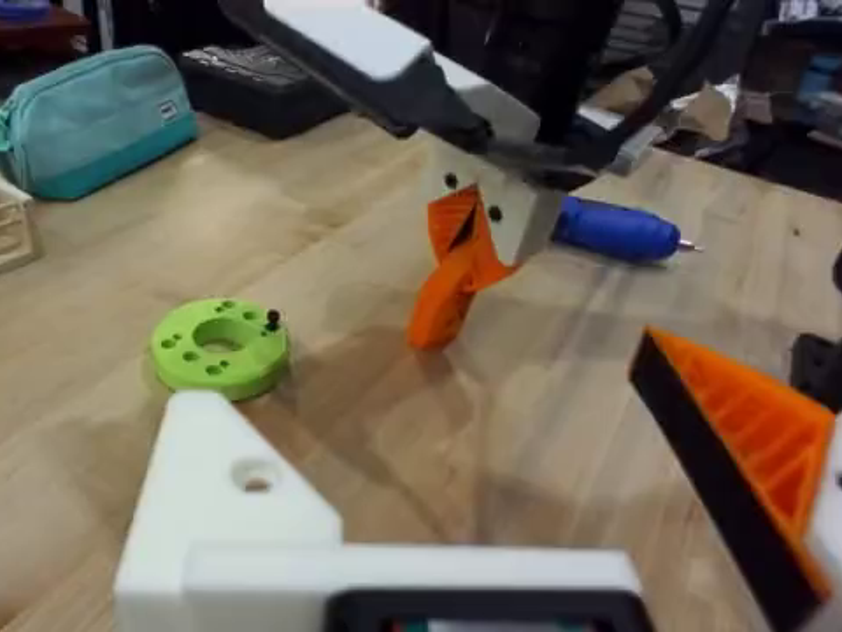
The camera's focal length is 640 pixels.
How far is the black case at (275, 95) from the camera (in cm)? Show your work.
True size: about 19.1 cm
Edges: (180, 58), (330, 117)
Size in pixels = sqrt((330 - 180)^2 + (117 - 58)^2) = 161 px
Depth = focal length * true size / size in pixels = 640 * 19.1 / 161 = 75.9 cm
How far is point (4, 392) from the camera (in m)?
0.38
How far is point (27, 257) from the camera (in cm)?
48.7
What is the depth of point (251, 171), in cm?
67.0
